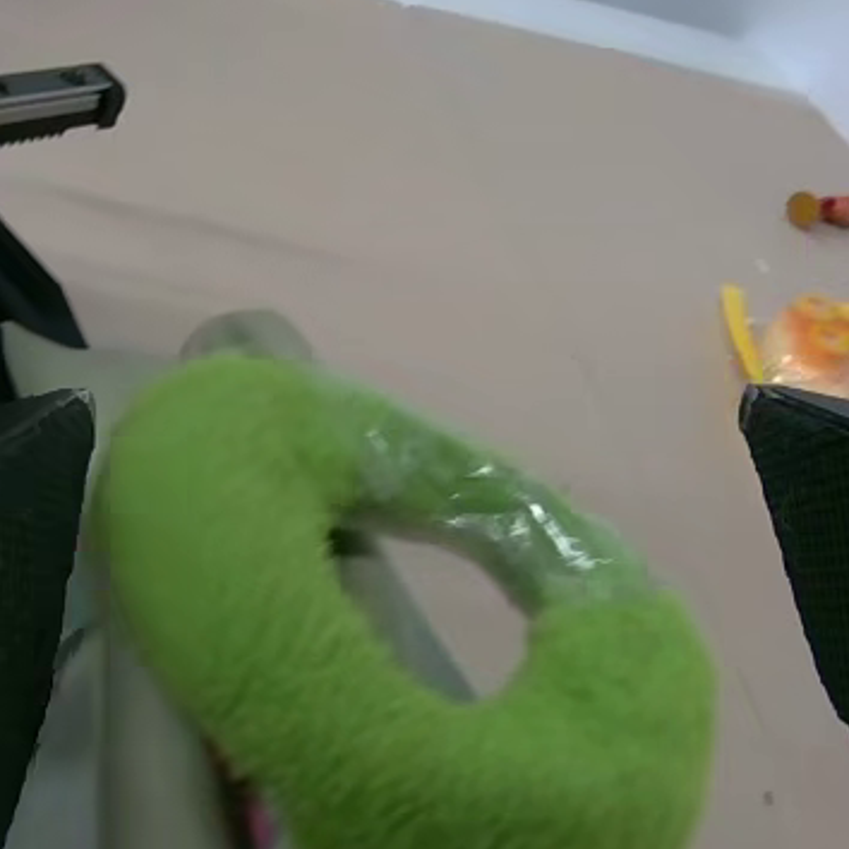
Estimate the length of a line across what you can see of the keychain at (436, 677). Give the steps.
True size ≈ 6.7 cm
Endpoints: (102, 499), (696, 816)
Size in the image = √((696 − 102)² + (816 − 499)²) = 673 px
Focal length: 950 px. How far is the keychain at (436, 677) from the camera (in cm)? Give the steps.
Depth = focal length × true size ÷ size in the image = 950 × 6.7 ÷ 673 = 9.5 cm
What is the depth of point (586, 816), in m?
0.08
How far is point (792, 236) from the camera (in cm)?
59.3
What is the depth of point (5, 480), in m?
0.08
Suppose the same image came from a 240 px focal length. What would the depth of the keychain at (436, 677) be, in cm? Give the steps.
Depth = focal length × true size ÷ size in the image = 240 × 6.7 ÷ 673 = 2.4 cm
